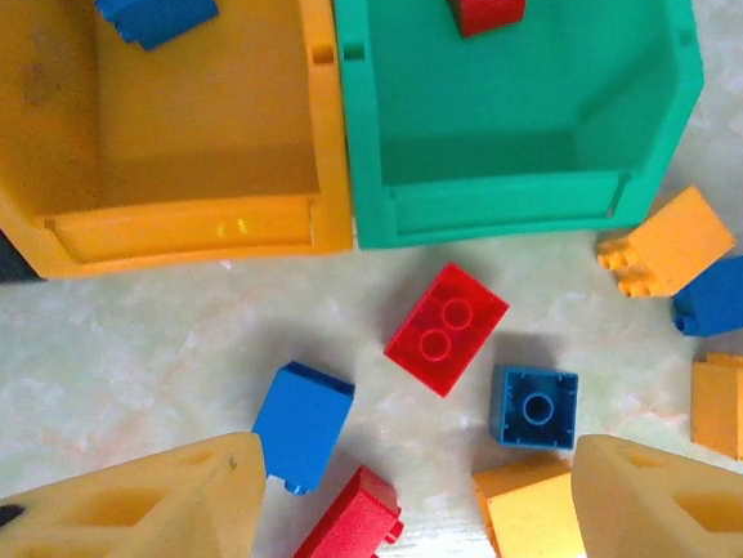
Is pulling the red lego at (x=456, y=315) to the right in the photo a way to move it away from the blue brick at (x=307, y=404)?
yes
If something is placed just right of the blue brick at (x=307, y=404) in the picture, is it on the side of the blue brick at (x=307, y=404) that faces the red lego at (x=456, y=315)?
yes
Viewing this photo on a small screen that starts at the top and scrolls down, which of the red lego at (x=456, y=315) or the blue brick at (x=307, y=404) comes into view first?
the red lego
